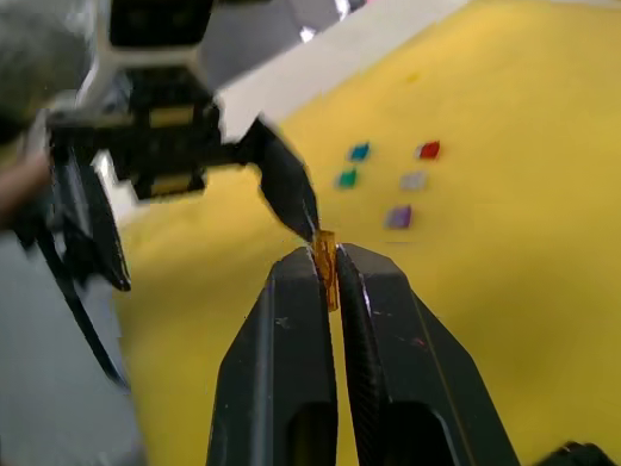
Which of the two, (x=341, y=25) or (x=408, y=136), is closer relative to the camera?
(x=408, y=136)

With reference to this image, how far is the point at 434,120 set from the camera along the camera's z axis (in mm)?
406

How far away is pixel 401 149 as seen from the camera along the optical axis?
39.0cm

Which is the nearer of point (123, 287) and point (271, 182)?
point (123, 287)

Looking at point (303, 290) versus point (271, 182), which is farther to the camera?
point (271, 182)

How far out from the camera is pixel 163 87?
7.62 inches

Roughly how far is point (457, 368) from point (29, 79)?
0.280m

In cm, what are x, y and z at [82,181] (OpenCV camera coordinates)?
(-8.6, -1.9, 17.4)

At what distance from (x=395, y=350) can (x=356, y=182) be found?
1.033 ft

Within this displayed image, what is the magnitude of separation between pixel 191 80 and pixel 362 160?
0.715ft

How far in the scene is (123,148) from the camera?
19.9 centimetres

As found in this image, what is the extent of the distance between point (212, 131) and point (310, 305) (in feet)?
0.517

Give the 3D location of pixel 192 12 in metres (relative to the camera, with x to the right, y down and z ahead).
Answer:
(-0.045, -0.085, 0.176)

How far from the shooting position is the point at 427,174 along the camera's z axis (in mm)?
355

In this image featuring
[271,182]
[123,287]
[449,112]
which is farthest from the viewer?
[449,112]

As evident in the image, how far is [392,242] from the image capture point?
1.032ft

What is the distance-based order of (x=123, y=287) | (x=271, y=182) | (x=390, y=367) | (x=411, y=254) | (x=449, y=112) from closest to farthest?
(x=390, y=367)
(x=123, y=287)
(x=271, y=182)
(x=411, y=254)
(x=449, y=112)

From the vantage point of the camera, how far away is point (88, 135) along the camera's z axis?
7.33 inches

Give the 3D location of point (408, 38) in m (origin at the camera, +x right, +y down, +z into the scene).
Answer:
(0.117, -0.233, 0.564)

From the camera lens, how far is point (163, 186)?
221mm

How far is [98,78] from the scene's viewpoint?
0.628 ft

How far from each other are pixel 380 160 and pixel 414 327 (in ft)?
1.077
